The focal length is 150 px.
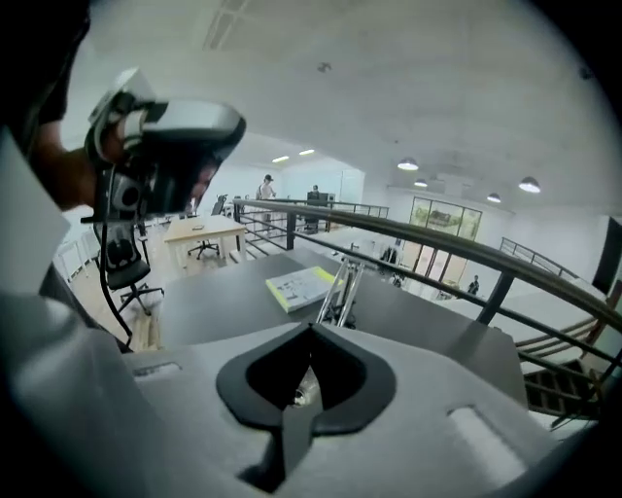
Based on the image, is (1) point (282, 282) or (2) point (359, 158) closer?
(1) point (282, 282)

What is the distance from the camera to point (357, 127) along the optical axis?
3.16 meters

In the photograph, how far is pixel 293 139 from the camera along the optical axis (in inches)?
99.35

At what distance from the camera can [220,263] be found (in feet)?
8.20

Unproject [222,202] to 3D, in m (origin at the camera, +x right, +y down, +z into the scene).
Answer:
(-1.669, -0.841, 2.357)

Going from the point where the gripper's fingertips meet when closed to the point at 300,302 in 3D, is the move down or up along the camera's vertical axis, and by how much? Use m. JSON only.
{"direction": "down", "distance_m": 0.122}

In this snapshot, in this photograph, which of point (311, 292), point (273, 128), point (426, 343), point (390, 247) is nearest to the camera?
point (426, 343)

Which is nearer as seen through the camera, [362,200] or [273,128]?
[273,128]

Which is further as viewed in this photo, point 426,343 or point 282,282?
point 282,282

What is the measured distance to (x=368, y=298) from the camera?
1.751 feet

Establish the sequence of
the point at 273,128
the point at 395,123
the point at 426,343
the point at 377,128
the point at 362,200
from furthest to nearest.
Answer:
the point at 362,200 > the point at 377,128 > the point at 395,123 > the point at 273,128 > the point at 426,343

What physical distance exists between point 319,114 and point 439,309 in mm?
3682

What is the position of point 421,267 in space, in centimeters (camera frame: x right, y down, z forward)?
(555.7, 99.0, 650.9)

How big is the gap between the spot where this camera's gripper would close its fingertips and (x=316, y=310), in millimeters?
380

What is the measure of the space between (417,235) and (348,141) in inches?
154.17

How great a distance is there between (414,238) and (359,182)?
4902 millimetres

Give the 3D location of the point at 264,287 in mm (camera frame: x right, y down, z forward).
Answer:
(-192, 153, 553)

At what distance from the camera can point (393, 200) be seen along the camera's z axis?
6.12 m

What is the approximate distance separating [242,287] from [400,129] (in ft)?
16.41

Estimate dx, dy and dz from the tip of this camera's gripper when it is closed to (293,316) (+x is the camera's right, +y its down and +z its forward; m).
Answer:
(-0.053, 0.157, 0.319)

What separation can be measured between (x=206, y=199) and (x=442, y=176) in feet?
30.29

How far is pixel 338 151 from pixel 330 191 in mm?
2000

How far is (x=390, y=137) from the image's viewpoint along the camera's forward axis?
348.7cm

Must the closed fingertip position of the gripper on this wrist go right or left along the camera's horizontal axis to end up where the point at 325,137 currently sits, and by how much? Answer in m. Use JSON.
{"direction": "right", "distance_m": 0.275}

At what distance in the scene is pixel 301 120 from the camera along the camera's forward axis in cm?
235.0

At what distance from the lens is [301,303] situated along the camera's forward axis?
45.9 cm

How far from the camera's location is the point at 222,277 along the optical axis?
583 mm
